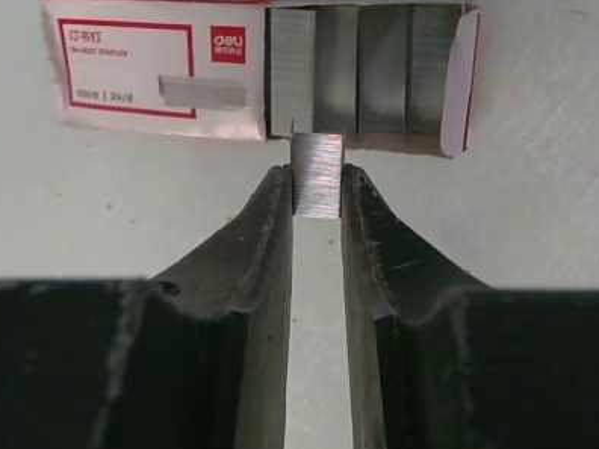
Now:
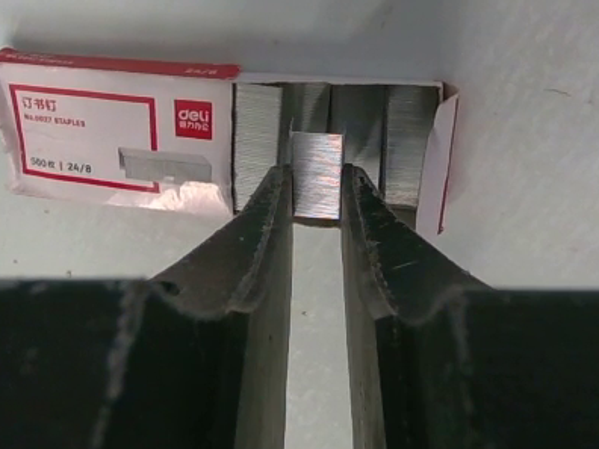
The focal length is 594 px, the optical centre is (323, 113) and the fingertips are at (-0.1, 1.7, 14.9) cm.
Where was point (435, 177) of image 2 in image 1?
[458, 100]
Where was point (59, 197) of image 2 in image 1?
[102, 127]
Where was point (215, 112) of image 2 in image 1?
[249, 36]
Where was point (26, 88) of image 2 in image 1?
[73, 21]
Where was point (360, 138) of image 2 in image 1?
[387, 58]
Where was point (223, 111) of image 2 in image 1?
[256, 35]
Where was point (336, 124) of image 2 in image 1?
[364, 45]
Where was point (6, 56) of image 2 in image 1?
out of view
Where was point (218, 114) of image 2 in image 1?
[252, 38]
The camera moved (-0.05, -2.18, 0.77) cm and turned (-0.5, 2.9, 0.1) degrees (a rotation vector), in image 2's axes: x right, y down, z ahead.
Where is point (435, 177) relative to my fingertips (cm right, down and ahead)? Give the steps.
In image 1: (458, 100)
Lens distortion: small
Without the rotation = (458, 100) rotated by (0.5, -2.9, -0.1) degrees = (427, 95)
Shift in y = 95 - 177 = -82 px
Pixels from centre = 95 - 113 = -18 px
Depth = (focal length × move down - pixels from centre × move ahead) / shift = (594 × (-2.18) - (-18) × 0.77) / (-82) = (-1294.92 - (-13.86)) / (-82) = -1281.06 / (-82) = 15.6 cm
Right of the camera = (x - centre x) × depth / focal length = (435 - 323) × 15.6 / 594 = 2.9 cm
Down from the camera = (y - centre y) × depth / focal length = (177 - 113) × 15.6 / 594 = 1.7 cm
From the fingertips = (right, down, depth) - fingertips = (2.9, 1.7, 15.6) - (-0.1, 1.7, 14.9) = (3.0, 0.0, 0.7) cm
If I closed now, would that point be between the fingertips? maybe
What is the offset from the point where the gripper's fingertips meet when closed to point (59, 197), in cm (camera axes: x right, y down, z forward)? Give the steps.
In image 1: (102, 127)
Lens distortion: small
Without the rotation = (102, 127) rotated by (0.5, -2.9, -0.1) degrees = (67, 122)
Shift in y = 122 - 197 = -75 px
Pixels from centre = 122 - 113 = 9 px
Depth = (focal length × move down - pixels from centre × move ahead) / shift = (594 × (-2.18) - 9 × 0.77) / (-75) = (-1294.92 - 6.93) / (-75) = -1301.85 / (-75) = 17.4 cm
Right of the camera = (x - centre x) × depth / focal length = (59 - 323) × 17.4 / 594 = -7.7 cm
Down from the camera = (y - centre y) × depth / focal length = (197 - 113) × 17.4 / 594 = 2.5 cm
From the fingertips = (right, down, depth) - fingertips = (-7.7, 2.5, 17.4) - (-0.1, 1.7, 14.9) = (-7.6, 0.8, 2.5) cm
If I closed now, would that point be between the fingertips? no
